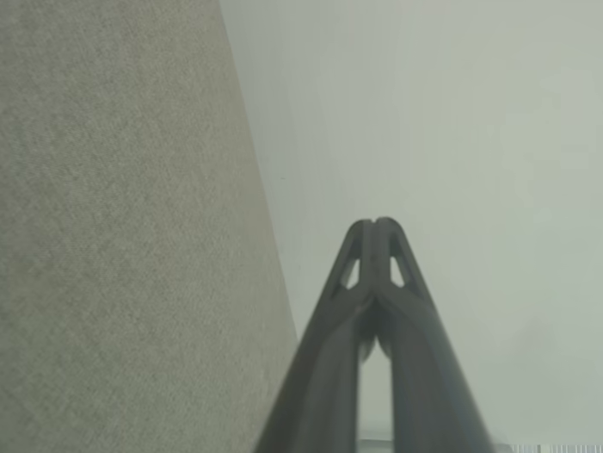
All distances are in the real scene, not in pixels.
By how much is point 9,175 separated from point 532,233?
2.307ft

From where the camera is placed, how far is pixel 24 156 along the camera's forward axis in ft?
0.54

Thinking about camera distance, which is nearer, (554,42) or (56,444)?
(56,444)

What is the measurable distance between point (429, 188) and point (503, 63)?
221mm

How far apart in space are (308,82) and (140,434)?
0.48m

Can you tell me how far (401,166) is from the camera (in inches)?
25.20

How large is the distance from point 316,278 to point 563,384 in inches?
25.16

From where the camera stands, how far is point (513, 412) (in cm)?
99.4

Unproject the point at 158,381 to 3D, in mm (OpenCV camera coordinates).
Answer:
(-73, 81, 243)

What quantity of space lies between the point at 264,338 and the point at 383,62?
1.254 ft

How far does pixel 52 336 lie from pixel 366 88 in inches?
19.43

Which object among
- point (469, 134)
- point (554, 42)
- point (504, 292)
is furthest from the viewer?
point (504, 292)

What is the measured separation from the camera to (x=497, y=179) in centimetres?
61.6

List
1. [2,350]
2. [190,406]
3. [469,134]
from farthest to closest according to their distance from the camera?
[469,134], [190,406], [2,350]

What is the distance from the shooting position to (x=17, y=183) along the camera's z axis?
0.538 feet

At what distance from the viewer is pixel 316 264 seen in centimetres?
80.8

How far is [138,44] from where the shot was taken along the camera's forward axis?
219mm

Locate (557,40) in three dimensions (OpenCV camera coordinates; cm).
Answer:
(32.6, -24.0, 47.5)

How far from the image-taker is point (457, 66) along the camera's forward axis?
0.53 m

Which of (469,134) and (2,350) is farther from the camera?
(469,134)

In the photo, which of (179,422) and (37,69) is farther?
(179,422)

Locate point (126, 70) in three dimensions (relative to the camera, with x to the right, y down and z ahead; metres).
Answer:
(-0.080, -0.073, 0.211)

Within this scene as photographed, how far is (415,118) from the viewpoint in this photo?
586mm
